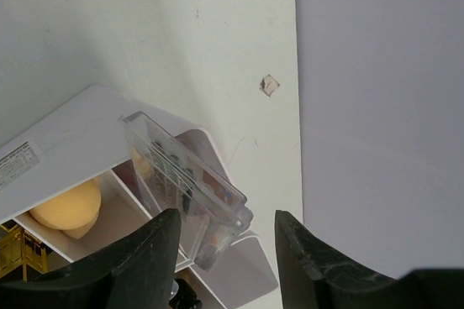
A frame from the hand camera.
Knock the bottle at pixel [186, 302] into the pale egg-shaped sponge at pixel [70, 210]: which way does the pale egg-shaped sponge at pixel [70, 210] go on camera, left or right?
left
If you push the white compartmented box at pixel [77, 144] toward the centre of the photo, on which side of it are you, left or right?
left
If arms enter from the left and right edges of the photo and the nearer arm always does the grasp, should the left arm take the pale egg-shaped sponge at pixel [70, 210]?
yes
